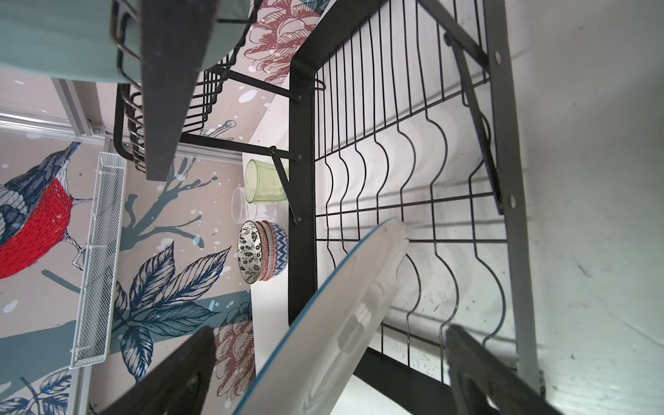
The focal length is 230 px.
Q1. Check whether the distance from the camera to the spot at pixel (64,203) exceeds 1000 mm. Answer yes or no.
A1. No

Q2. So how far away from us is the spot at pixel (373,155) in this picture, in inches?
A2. 12.0 in

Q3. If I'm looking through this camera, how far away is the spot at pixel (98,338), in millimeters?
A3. 524 mm

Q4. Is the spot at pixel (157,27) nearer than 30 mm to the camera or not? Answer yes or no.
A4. No

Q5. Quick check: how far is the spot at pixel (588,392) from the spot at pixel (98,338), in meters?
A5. 0.807 m

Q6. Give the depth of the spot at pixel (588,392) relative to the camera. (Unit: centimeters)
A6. 16.0 cm

